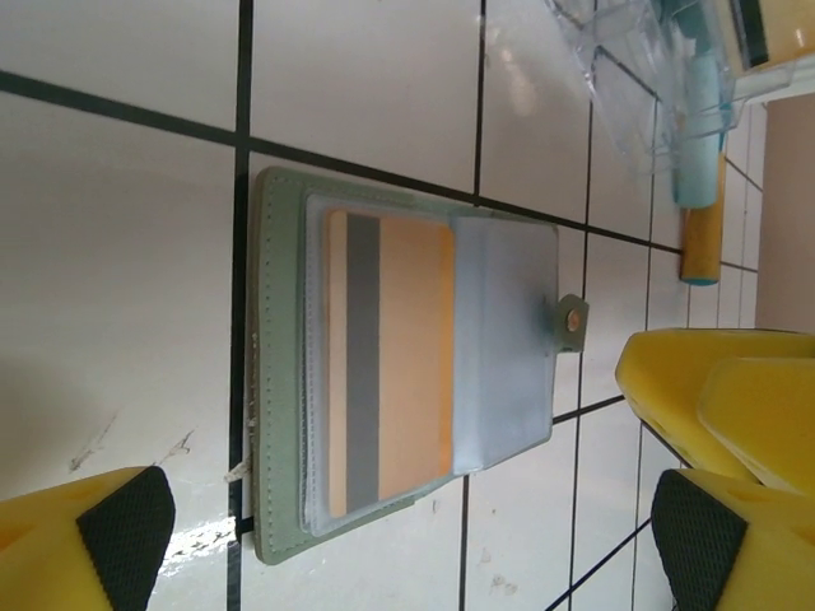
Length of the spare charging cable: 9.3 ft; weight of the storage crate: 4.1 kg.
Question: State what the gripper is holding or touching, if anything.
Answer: nothing

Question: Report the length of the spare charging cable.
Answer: The spare charging cable is 9.3 ft long.

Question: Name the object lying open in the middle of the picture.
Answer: a green card holder

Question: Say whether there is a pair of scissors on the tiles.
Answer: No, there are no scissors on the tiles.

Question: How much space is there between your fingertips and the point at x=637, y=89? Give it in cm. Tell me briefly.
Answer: About 31.0 centimeters from the point at x=637, y=89.

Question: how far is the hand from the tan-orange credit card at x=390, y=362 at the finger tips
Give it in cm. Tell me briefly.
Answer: 6.6 centimeters from the fingertips.

